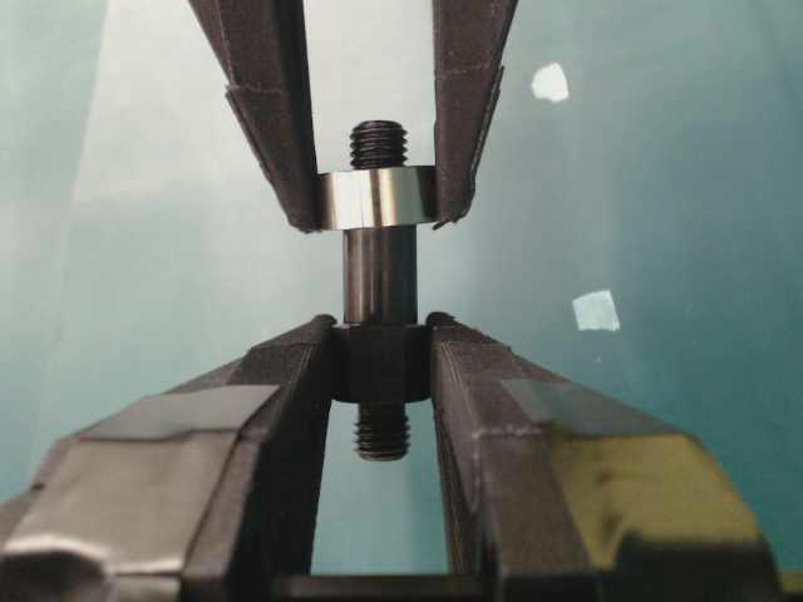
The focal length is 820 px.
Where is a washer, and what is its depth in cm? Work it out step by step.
Location: (374, 200)
Edge pixels: (323, 202), (426, 195)
Apparent span = √((426 - 323)² + (202 - 195)²) = 103 px
Physical span ≈ 2.0 cm
Distance = focal length × physical span / apparent span = 820 × 2.0 / 103 = 15.9 cm
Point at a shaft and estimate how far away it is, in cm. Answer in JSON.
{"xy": [379, 286], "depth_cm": 16.1}
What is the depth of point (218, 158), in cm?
29.8
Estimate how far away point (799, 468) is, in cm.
21.0
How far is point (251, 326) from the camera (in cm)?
26.4
